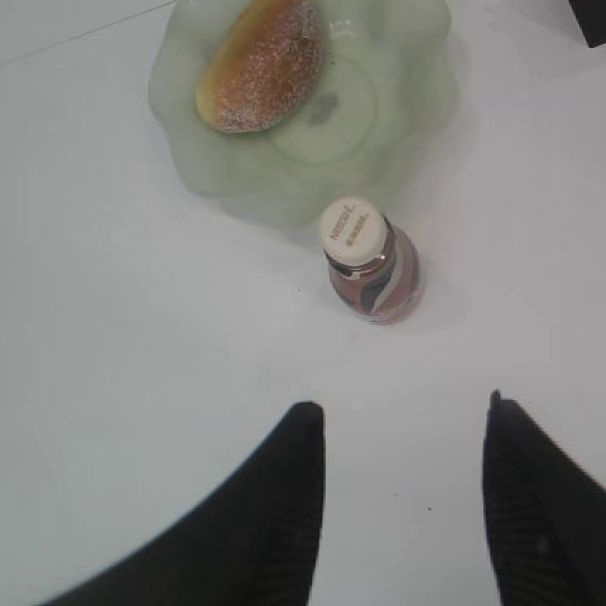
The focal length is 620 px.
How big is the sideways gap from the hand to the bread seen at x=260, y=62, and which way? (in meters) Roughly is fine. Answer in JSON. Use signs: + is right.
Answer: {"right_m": -0.09}
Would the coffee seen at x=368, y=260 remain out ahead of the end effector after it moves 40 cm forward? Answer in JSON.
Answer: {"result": false}
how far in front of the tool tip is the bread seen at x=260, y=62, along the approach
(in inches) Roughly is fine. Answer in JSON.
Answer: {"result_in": 14}
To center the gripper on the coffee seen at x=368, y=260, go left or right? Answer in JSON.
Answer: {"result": "left"}
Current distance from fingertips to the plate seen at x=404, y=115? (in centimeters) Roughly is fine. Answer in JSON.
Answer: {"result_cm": 38}
